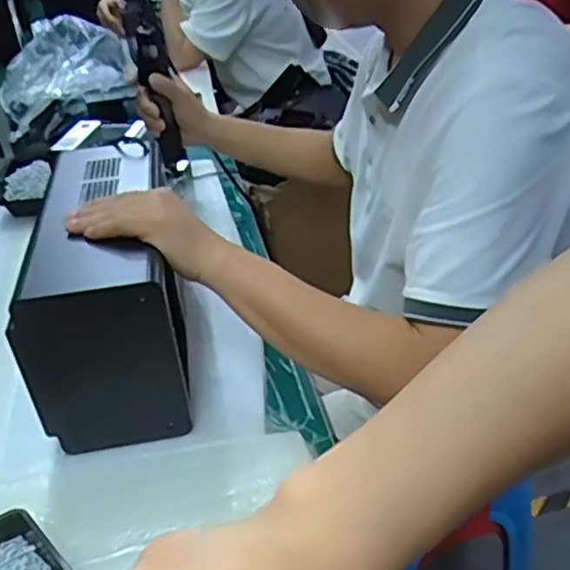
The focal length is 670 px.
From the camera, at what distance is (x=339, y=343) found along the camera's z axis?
0.617 meters

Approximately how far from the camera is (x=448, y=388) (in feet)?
0.834

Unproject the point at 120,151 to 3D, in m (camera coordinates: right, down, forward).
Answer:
(-0.209, -0.169, 0.884)

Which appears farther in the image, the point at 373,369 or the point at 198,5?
the point at 198,5

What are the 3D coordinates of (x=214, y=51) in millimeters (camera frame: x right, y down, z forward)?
(-198, -657, 1962)

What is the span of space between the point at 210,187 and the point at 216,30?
35.18 inches

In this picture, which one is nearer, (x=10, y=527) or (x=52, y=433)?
(x=10, y=527)

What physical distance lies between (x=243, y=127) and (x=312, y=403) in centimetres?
51.7

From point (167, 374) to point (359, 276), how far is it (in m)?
0.383

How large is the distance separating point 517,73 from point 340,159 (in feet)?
1.547

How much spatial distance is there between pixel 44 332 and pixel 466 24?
497 millimetres

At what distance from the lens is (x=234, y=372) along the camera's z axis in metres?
0.779

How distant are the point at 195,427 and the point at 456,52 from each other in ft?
1.509

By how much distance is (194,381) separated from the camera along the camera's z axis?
2.519ft

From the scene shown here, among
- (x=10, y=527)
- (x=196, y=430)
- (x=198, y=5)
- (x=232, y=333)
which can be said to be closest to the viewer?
(x=10, y=527)

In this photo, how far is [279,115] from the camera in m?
1.425

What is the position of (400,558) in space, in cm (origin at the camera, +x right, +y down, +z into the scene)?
(4.3, 10.2, 24.4)

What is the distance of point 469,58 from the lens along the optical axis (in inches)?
24.86

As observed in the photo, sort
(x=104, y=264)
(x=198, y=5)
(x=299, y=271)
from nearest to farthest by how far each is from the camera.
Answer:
(x=104, y=264) < (x=299, y=271) < (x=198, y=5)

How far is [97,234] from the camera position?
26.47 inches

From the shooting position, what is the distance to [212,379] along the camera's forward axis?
0.769 metres

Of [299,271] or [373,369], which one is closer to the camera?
[373,369]

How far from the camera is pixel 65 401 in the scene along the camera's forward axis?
662 millimetres
